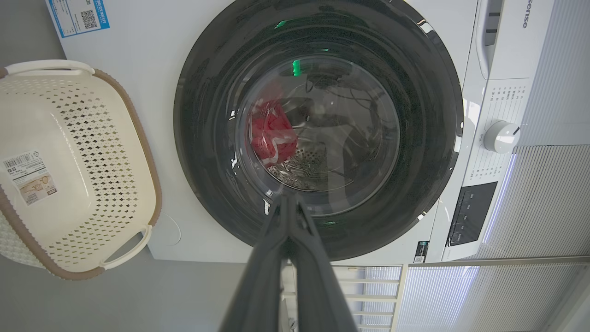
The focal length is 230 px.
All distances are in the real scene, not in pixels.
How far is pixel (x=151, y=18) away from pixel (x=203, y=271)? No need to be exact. roughly 0.81 metres
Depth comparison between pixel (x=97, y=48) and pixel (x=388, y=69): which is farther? Probably pixel (x=97, y=48).
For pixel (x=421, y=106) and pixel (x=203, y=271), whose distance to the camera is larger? pixel (x=203, y=271)
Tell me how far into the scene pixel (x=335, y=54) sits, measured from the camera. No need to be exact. 0.33 metres, roughly.
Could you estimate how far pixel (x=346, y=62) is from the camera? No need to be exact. It's 0.34 metres away.
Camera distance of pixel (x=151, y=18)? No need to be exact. The depth is 0.33 metres.
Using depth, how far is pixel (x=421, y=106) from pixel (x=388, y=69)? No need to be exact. Just about 0.07 metres.
